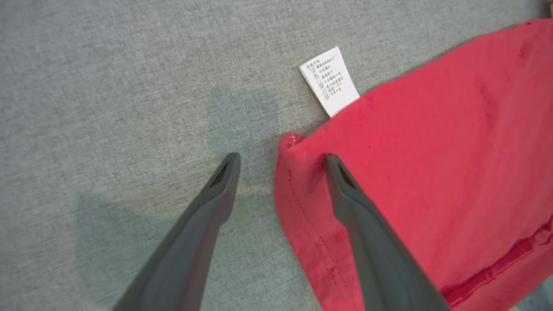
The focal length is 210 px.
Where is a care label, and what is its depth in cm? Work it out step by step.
Location: (329, 81)
Edges: (317, 55), (346, 105)
Size in pixels = sqrt((346 - 317)^2 + (105 - 55)^2) = 58 px
Real size ≈ 3.3 cm
Distance = focal length * real size / size in pixels = 210 * 3.3 / 58 = 11.9 cm
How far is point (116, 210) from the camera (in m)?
0.103
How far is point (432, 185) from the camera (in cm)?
14.2
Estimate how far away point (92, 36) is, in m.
0.096
